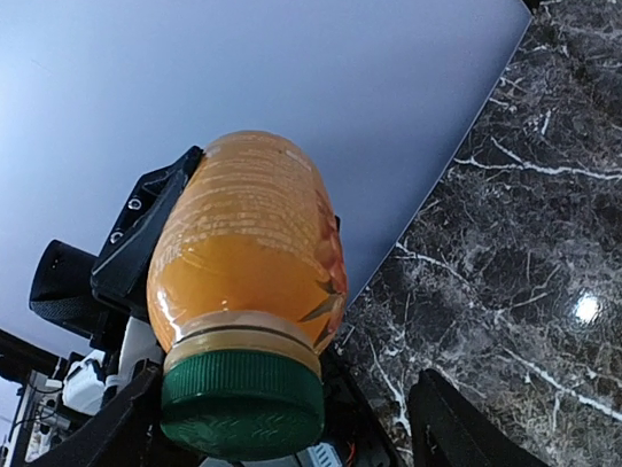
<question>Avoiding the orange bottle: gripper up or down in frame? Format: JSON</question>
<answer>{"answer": "down"}</answer>
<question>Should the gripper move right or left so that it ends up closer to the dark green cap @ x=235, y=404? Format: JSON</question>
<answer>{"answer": "left"}</answer>
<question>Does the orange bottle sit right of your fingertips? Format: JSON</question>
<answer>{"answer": false}</answer>
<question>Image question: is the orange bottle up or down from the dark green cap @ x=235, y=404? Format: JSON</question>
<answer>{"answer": "up"}</answer>
